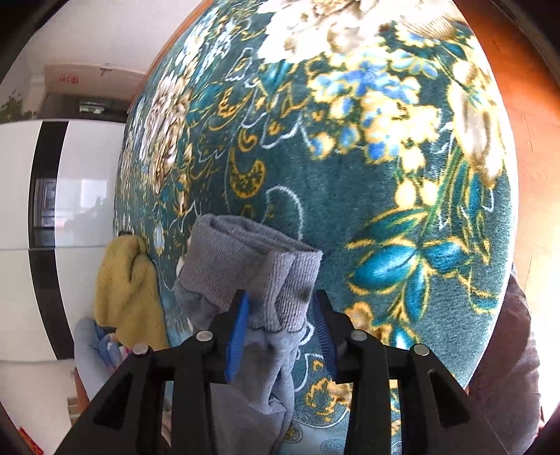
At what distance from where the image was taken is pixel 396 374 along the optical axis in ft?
0.200

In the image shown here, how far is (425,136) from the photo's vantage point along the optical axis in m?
0.092

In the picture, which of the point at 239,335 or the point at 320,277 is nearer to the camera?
the point at 239,335

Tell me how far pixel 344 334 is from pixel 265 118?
0.176m

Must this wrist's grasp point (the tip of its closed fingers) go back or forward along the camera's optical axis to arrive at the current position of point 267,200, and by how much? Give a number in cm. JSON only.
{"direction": "forward", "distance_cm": 4.2}

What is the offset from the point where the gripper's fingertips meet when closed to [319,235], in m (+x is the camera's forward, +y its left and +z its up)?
(0.013, -0.026, 0.040)

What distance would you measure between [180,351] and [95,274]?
6.352 feet

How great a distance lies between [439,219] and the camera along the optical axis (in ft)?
0.306

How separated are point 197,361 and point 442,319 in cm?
12.6

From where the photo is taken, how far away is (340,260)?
5.25 inches

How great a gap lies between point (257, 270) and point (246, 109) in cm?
15.9

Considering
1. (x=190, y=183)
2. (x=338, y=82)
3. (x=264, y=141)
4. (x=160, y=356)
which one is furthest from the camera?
(x=190, y=183)

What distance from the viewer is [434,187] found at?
94 mm

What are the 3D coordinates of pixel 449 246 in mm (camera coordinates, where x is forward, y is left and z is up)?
(90, -93, -3)

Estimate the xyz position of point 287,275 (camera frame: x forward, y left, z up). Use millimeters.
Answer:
(125, -5, -20)

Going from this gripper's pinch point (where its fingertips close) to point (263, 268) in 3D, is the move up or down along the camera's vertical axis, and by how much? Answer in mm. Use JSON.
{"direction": "up", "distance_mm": 20}

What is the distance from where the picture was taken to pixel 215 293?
0.487 feet

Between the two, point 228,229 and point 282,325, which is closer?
point 282,325

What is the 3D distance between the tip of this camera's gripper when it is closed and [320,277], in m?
0.033

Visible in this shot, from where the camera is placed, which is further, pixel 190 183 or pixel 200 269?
pixel 190 183

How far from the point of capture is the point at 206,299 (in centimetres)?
15.4

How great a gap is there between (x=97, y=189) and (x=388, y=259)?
189.5 centimetres

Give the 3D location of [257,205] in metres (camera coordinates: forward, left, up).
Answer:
(0.179, 0.018, 0.029)

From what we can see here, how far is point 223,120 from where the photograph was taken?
0.209 meters

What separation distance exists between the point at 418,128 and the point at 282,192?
10.7 cm

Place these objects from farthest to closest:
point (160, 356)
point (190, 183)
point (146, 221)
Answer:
point (146, 221) > point (190, 183) > point (160, 356)

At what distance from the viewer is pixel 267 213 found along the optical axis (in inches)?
6.76
